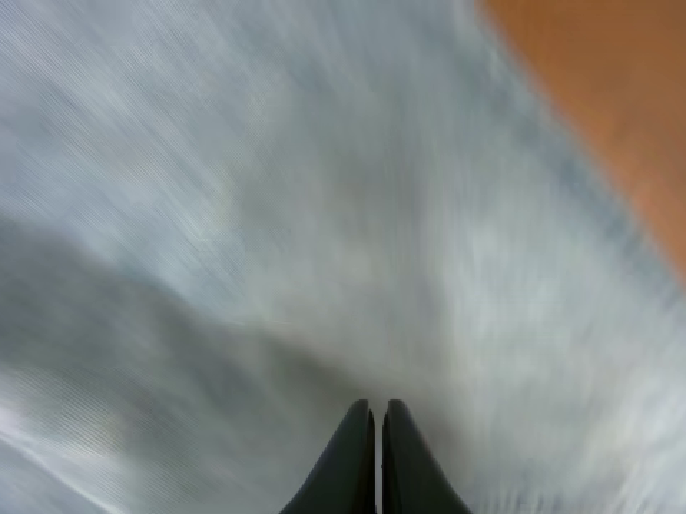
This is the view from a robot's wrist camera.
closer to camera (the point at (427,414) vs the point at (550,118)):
point at (550,118)
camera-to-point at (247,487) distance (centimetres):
20
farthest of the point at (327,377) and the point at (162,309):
point at (327,377)
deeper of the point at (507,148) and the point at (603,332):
point at (603,332)
